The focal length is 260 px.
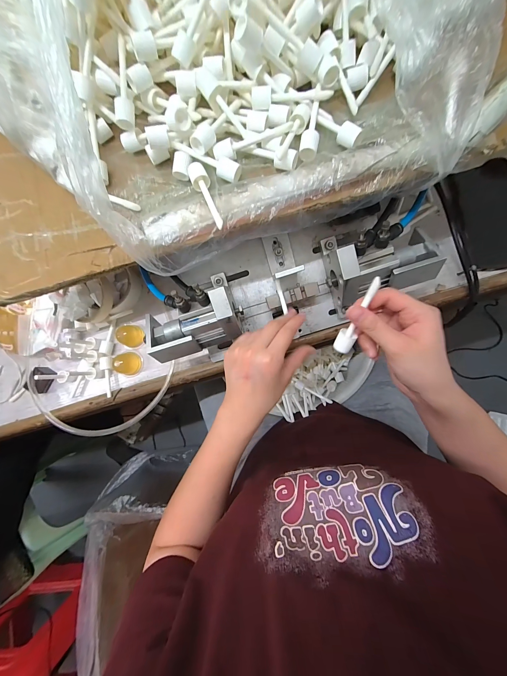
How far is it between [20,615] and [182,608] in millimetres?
1411

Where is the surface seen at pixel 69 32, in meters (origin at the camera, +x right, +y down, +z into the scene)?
(-0.177, -0.294, 0.246)

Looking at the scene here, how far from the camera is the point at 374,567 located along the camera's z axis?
18.5cm

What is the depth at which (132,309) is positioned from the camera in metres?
0.43

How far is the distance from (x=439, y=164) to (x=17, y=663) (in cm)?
139.4

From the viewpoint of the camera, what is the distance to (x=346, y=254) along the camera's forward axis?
291 millimetres

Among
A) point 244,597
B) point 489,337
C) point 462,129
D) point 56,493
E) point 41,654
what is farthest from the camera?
point 56,493

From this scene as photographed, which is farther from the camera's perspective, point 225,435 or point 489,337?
point 489,337

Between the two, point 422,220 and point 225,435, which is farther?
point 422,220

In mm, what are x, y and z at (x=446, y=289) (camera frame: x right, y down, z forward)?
(286, -72, 379)

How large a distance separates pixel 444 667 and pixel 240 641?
0.11m

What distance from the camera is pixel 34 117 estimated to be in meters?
0.25

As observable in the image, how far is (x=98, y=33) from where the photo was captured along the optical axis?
0.871 ft

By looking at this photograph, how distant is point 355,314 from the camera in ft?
0.80

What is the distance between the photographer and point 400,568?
7.03 inches

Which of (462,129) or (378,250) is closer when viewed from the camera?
(462,129)

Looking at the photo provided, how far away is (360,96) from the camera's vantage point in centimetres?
26.7

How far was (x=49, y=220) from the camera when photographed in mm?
300

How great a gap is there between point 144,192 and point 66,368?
0.33 m

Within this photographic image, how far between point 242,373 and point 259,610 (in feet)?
0.59

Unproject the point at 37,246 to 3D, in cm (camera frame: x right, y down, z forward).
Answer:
(-25.5, -10.7, 30.1)

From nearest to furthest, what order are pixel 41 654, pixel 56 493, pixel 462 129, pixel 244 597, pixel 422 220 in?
pixel 244 597, pixel 462 129, pixel 422 220, pixel 41 654, pixel 56 493

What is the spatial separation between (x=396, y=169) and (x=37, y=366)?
1.881 feet
